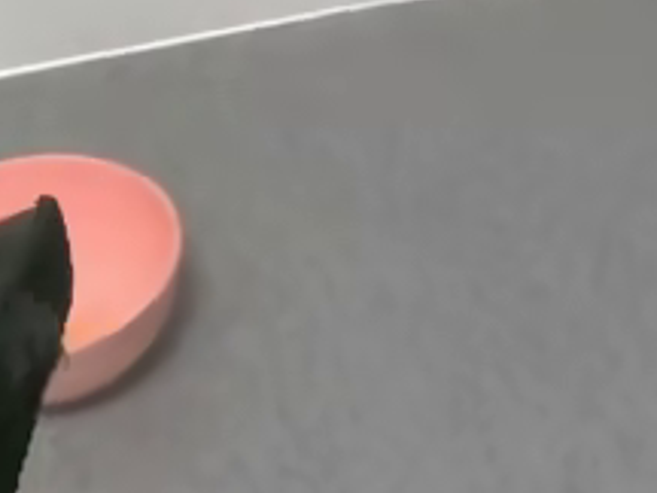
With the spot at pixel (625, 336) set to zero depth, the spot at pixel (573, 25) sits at 23.6 centimeters.
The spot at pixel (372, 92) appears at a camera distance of 71.2 centimeters.
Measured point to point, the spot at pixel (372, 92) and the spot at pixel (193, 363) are 27.1 centimeters apart.
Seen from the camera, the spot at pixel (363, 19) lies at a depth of 78.7 centimeters.
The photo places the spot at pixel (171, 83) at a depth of 72.4 centimeters.
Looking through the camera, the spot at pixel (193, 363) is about 53.0 centimeters away.
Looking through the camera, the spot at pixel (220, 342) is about 54.1 centimeters away.
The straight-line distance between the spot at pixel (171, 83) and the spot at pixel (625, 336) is 37.2 centimeters.
